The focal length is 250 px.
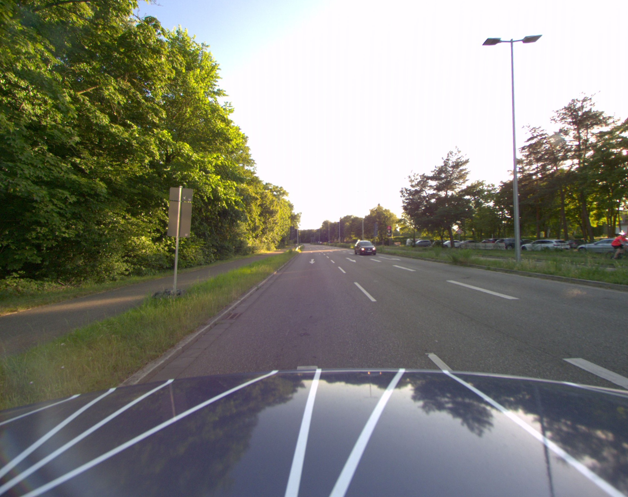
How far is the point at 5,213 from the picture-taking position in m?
7.16

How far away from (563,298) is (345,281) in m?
6.51

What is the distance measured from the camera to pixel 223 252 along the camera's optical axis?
20402mm

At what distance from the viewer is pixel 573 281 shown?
7.62 m

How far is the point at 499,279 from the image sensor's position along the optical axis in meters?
9.19

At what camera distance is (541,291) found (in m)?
7.26

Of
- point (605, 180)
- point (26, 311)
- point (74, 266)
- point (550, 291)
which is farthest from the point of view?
point (605, 180)

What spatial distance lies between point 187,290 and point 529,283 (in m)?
11.9

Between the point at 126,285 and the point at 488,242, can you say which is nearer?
the point at 126,285

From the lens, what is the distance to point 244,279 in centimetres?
1020

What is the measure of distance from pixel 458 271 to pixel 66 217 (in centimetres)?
1550

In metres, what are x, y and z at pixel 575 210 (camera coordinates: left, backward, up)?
(-44.54, -40.75, 6.40)

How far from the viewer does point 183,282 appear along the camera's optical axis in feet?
33.3

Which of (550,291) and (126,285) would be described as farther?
(126,285)

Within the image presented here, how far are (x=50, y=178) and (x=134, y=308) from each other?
16.1 feet

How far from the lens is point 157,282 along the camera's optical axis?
10.2 metres

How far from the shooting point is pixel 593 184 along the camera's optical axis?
105 ft

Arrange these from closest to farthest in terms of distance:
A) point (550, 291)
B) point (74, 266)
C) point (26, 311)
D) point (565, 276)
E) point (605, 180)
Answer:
1. point (26, 311)
2. point (550, 291)
3. point (565, 276)
4. point (74, 266)
5. point (605, 180)

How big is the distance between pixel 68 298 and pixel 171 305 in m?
3.74

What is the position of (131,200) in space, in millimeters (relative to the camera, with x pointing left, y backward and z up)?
(7418, -10229, 1952)

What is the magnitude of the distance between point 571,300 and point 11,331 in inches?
481

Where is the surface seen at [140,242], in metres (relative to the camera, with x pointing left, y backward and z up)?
(7.93, -11.49, 0.26)

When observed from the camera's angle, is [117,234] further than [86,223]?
Yes
